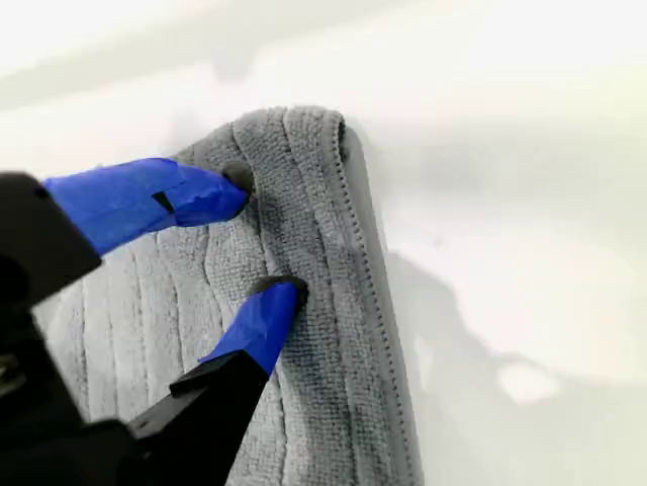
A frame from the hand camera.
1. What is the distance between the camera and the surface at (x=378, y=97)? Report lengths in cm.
around 11.3 cm
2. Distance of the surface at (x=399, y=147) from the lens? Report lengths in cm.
around 11.2 cm
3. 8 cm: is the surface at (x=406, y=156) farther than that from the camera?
yes
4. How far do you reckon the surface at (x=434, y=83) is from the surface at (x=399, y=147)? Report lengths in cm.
around 1.6 cm
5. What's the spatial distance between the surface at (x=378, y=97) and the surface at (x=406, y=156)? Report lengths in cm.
around 1.6 cm
